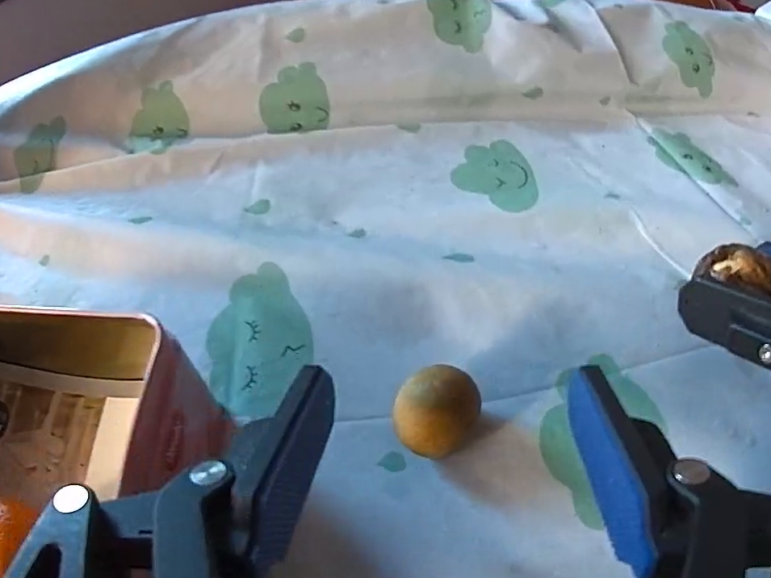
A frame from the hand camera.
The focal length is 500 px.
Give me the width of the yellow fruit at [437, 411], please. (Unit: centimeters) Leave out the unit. 2.5
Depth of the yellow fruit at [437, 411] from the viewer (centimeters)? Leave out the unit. 13.6
